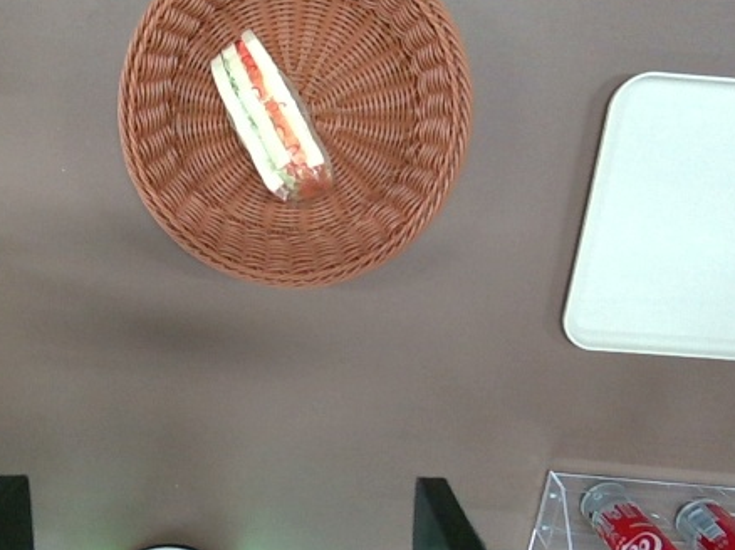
Q1. To center the sandwich on the gripper's axis, what sideways and vertical motion is required?
A1. 9 mm right, 117 mm up

Q2. please estimate depth for the sandwich
A2. 497 mm

